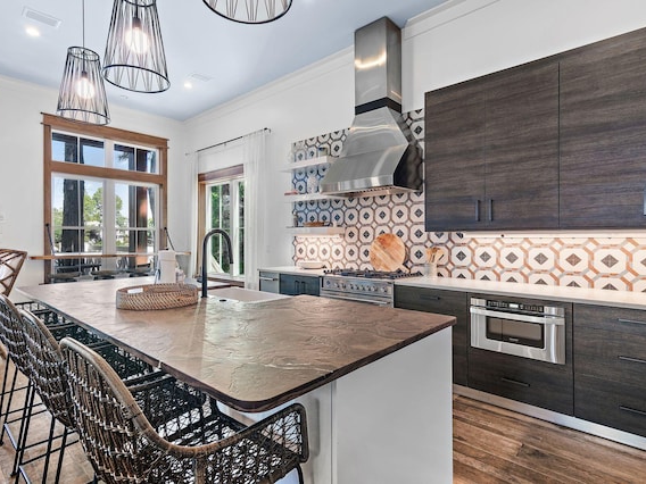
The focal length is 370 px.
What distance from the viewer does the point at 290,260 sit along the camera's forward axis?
4.82 m

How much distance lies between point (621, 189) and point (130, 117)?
6145 mm

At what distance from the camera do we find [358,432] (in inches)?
45.4

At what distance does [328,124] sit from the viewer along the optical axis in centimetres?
434

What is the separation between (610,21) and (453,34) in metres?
1.14

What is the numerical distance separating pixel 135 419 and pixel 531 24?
3.61 meters

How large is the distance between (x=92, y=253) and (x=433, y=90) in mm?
4917

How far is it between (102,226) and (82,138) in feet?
4.33

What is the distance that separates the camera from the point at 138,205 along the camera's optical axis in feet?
19.7

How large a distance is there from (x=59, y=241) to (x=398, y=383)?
5528 mm

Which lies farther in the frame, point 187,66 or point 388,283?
point 187,66

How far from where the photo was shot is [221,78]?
474 cm

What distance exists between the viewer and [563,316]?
2350mm

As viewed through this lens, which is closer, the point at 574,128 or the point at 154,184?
the point at 574,128

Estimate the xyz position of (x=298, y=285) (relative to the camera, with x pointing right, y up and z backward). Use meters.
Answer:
(-0.26, -0.46, -3.90)

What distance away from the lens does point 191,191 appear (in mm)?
6088

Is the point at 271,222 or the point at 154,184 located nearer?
the point at 271,222

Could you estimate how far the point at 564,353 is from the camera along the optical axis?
2.35 meters

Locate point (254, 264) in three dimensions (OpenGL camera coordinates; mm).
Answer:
(-911, -292, -4916)

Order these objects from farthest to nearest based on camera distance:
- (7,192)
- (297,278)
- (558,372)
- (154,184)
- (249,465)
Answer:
(154,184) → (7,192) → (297,278) → (558,372) → (249,465)

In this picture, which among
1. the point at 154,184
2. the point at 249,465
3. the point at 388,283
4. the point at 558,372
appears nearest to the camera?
the point at 249,465

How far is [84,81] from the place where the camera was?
2634 millimetres

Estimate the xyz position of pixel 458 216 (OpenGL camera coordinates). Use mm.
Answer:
(1081, 204, -3017)
